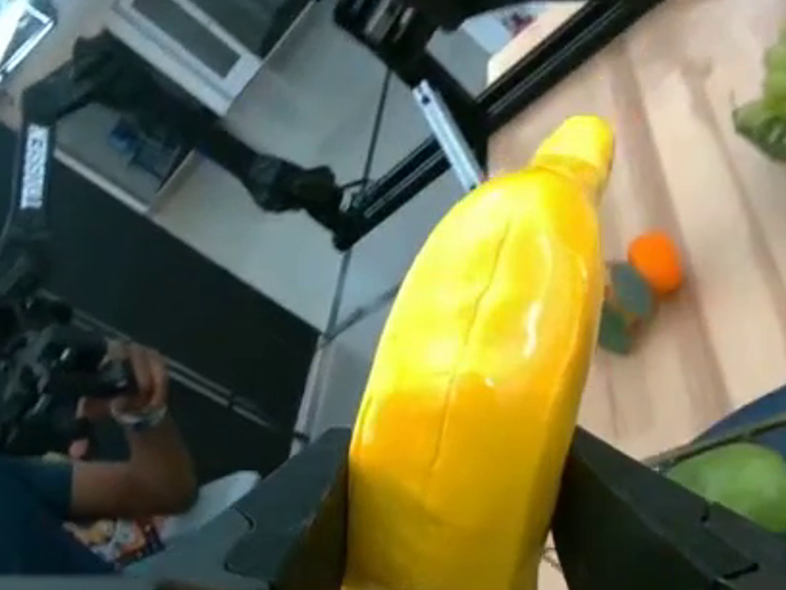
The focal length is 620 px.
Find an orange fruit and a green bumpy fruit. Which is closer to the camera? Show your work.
Orange fruit: pixel (654, 249), depth ≈ 41.2 cm
Green bumpy fruit: pixel (738, 475), depth ≈ 19.2 cm
Depths: 19.2 < 41.2
Answer: green bumpy fruit
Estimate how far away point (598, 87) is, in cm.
61.9
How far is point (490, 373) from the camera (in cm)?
8.4
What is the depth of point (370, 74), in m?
4.094
